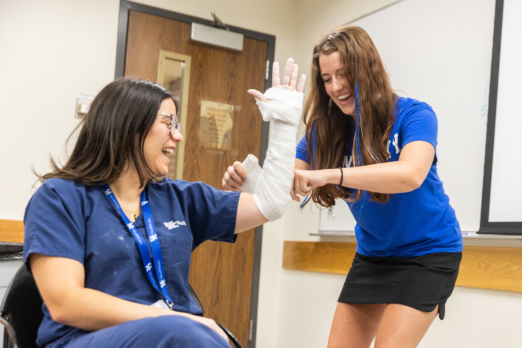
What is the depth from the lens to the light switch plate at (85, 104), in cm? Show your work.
Opposite edges: (86, 92), (82, 118)
Physical size parallel to the image plane ≈ 17.3 cm
Apparent size = √((86 - 82)² + (118 - 92)²) = 26 px
Focal length ≈ 450 px
Distance = focal length × physical size / apparent size = 450 × 17.3 / 26 = 299.4 cm
